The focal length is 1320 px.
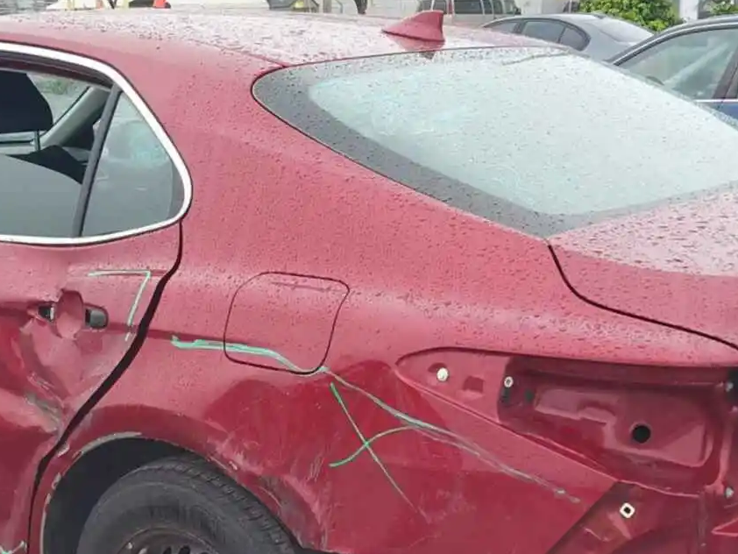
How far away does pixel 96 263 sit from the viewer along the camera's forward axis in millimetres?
3075

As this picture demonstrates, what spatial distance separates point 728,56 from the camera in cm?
887

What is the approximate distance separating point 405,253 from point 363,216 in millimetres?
148

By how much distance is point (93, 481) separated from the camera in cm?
315

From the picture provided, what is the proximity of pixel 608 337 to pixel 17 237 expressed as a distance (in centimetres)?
163

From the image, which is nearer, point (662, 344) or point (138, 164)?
point (662, 344)

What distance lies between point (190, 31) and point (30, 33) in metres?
0.45

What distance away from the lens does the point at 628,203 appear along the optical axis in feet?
9.63

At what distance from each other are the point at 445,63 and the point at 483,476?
1464 mm

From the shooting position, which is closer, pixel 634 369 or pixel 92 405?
pixel 634 369

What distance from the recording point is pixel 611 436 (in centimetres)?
234

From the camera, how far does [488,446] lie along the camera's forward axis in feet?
7.88

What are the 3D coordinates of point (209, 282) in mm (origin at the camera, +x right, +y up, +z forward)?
(-344, -12, 2845)

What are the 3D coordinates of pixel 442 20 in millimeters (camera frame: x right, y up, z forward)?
(193, 687, 3675)

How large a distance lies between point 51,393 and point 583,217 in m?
1.31

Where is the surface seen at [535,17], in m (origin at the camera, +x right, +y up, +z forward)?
(1.80, 2.82, 14.96)

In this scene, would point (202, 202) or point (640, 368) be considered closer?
point (640, 368)

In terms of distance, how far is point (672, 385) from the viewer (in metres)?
2.32

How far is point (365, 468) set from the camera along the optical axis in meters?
2.55

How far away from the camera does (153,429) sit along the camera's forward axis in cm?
288

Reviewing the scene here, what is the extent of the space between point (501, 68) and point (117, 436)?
146cm
